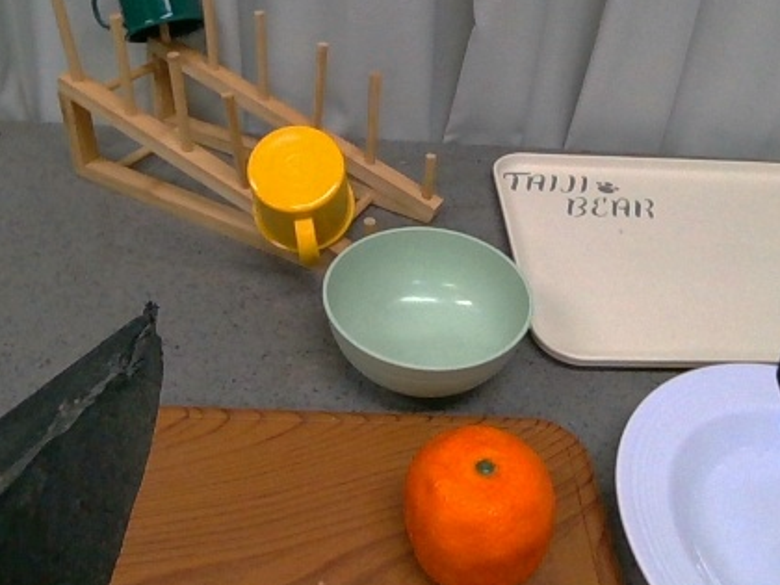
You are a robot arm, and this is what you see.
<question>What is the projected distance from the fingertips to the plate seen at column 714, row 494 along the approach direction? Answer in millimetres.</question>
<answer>207 mm</answer>
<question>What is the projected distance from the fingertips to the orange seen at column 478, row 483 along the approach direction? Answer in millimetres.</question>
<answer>154 mm</answer>
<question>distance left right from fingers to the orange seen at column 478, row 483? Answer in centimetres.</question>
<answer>right: 2.8 cm</answer>
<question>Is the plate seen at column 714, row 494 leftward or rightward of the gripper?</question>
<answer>right</answer>
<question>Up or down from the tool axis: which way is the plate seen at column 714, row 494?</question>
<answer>down</answer>
